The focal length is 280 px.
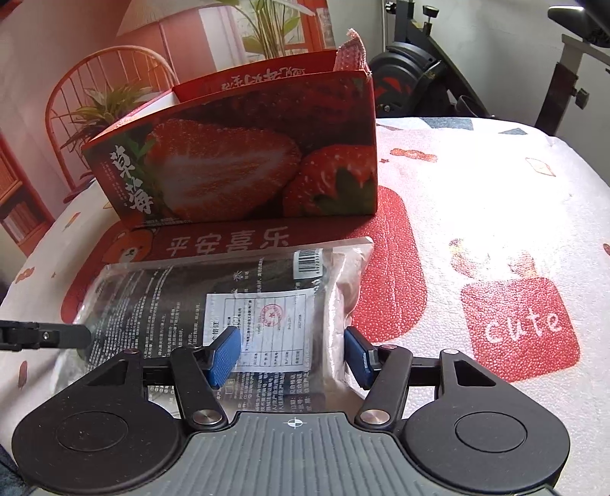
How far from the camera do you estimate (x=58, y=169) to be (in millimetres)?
591

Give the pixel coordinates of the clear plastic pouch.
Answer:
(214,305)

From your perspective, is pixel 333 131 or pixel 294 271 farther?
pixel 333 131

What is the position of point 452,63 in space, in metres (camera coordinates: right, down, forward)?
(0.504, -0.637, 0.614)

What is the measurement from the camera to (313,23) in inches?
24.61

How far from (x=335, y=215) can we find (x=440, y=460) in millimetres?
233

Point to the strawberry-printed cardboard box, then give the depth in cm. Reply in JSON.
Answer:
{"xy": [244, 168], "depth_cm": 23.3}

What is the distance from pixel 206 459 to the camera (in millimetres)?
44

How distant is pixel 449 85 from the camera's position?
66.9cm

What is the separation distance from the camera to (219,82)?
369mm

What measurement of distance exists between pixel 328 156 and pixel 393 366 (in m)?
0.176

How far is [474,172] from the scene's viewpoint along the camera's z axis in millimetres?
267

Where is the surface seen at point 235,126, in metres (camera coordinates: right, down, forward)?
(-0.044, -0.111, 0.203)

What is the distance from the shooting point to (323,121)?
7.50 inches

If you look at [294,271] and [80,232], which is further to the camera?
[80,232]

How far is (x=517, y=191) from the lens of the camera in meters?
0.232

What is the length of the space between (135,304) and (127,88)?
0.722 metres

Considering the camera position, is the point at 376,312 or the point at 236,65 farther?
the point at 236,65

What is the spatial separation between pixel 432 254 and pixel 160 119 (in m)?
0.253
